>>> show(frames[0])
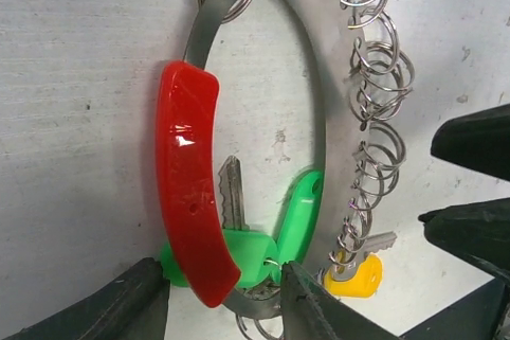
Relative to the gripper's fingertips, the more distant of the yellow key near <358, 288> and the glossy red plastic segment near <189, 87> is the yellow key.
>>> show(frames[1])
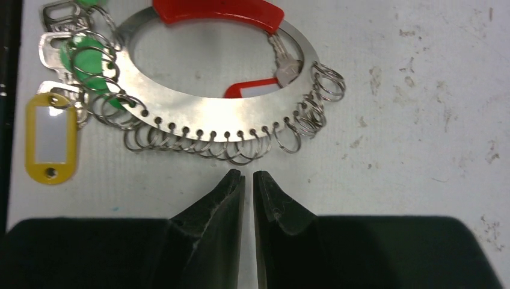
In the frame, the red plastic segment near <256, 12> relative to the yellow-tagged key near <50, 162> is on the right.
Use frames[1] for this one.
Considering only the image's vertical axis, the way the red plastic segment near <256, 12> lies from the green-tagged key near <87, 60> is up.
